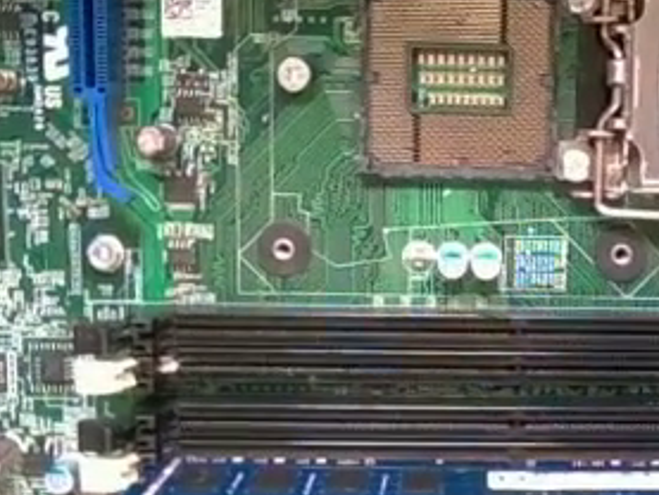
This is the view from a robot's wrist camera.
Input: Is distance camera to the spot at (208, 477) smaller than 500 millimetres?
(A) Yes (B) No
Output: (A) Yes
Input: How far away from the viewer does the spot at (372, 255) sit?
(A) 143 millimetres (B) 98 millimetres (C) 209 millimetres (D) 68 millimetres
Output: (C) 209 millimetres
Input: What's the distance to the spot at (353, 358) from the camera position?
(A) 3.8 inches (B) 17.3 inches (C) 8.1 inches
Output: (C) 8.1 inches
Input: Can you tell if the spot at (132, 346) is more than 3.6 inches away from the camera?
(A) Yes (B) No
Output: (A) Yes
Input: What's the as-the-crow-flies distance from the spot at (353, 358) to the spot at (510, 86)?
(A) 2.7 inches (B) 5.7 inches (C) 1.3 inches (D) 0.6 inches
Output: (A) 2.7 inches
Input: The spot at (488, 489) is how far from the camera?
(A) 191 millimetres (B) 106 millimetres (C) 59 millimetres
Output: (A) 191 millimetres
